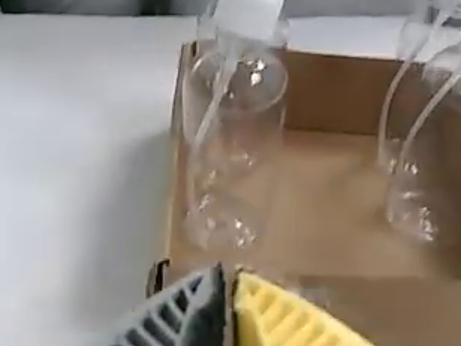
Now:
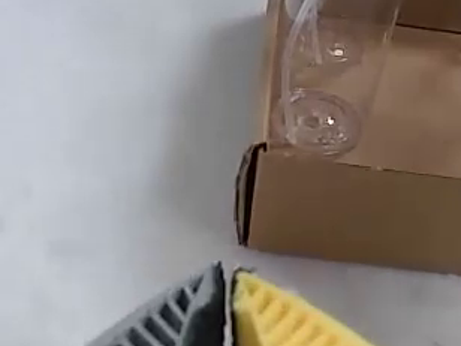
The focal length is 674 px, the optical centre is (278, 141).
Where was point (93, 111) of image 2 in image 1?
[14, 234]
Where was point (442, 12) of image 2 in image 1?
[334, 114]
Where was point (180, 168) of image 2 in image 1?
[99, 282]
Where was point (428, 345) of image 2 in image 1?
out of view
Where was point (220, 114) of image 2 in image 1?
[136, 226]
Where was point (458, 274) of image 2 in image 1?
out of view
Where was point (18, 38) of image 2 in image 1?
out of view
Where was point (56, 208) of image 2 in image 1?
out of view
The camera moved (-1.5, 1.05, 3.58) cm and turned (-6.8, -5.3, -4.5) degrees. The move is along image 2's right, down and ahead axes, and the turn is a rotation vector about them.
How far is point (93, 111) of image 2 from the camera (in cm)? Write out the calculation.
In image 1: (14, 234)
Lens distortion: small
Without the rotation = (14, 234) rotated by (6.8, 5.3, 4.5) degrees = (82, 134)
Shift in y = 134 − 111 = 23 px
Pixels from centre = 134 − 141 = -7 px
Depth = (focal length × move down − pixels from centre × move ahead) / shift = (674 × 1.05 − (-7) × 3.58) / 23 = (707.7 − (-25.06)) / 23 = 732.76 / 23 = 31.9 cm
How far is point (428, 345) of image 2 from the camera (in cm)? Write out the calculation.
In image 1: out of view, so can't triangulate
Depth ≈ 25.0 cm
